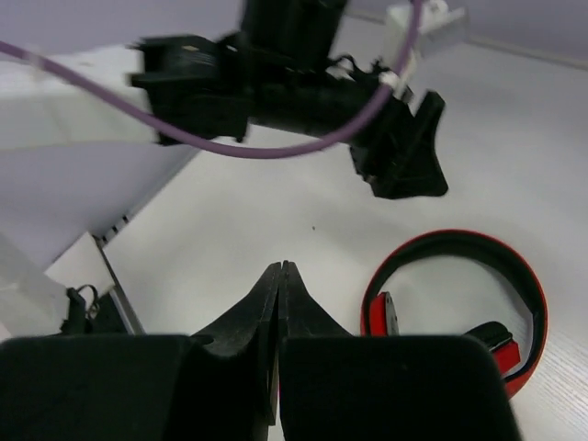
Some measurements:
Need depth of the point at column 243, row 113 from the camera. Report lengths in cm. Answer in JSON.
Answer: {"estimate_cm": 27.1}
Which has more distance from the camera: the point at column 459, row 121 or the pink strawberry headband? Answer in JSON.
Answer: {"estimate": null}
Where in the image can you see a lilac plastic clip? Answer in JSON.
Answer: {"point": null}
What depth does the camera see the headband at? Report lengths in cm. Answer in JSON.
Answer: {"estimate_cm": 40.6}
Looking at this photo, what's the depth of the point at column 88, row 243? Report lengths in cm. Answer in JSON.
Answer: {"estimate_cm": 71.9}
